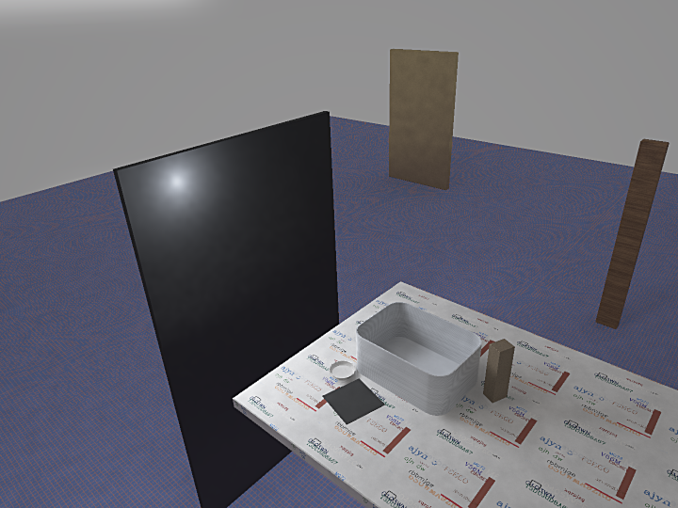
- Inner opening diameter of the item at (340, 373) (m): 0.061 m
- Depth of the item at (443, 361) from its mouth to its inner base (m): 0.110 m
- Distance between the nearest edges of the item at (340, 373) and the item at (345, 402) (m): 0.011 m
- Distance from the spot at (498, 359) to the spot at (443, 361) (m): 0.206 m
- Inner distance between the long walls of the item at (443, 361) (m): 0.182 m
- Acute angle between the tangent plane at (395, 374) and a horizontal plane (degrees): 90°
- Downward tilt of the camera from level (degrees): 28°
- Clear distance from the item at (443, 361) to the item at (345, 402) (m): 0.015 m
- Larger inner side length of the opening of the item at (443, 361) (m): 0.257 m
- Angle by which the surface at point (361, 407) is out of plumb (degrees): 90°
